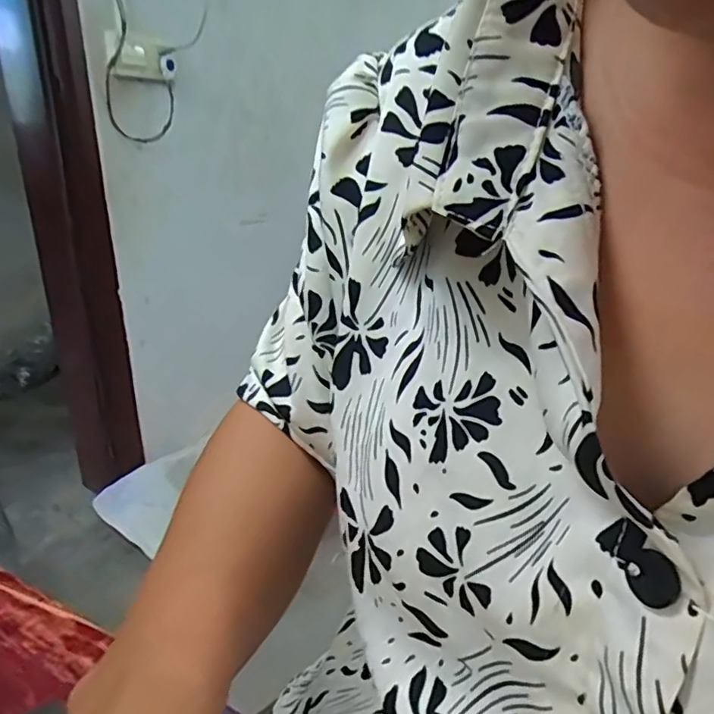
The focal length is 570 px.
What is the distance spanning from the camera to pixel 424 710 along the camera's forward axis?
18.5 centimetres

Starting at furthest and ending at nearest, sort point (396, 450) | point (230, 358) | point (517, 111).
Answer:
point (230, 358)
point (396, 450)
point (517, 111)

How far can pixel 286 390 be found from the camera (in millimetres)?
293

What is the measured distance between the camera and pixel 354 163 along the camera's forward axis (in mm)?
239

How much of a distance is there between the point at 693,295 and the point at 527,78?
0.072m

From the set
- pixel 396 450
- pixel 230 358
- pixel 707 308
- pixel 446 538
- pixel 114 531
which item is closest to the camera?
pixel 707 308

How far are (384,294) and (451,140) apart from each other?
0.252 ft

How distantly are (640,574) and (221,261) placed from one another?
5.530 ft

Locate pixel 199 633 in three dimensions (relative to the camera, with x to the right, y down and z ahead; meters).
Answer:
(-0.053, 0.093, 0.192)

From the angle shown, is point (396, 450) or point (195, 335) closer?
point (396, 450)

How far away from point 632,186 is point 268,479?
208 millimetres

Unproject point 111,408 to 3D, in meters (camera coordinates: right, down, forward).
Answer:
(-0.666, 0.139, 1.554)

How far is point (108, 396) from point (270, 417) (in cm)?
137.8

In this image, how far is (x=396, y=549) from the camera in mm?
193

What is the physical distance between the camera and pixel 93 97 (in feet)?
4.201

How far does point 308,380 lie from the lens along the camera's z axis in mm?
287

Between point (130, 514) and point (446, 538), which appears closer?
point (446, 538)

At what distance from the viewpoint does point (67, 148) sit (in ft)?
4.266

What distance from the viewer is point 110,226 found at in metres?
1.391

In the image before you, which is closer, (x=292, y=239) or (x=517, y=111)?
(x=517, y=111)

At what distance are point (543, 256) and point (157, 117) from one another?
57.94 inches

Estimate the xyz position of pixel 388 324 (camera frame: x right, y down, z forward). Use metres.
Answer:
(0.012, -0.012, 0.221)

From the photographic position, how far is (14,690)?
0.851 feet
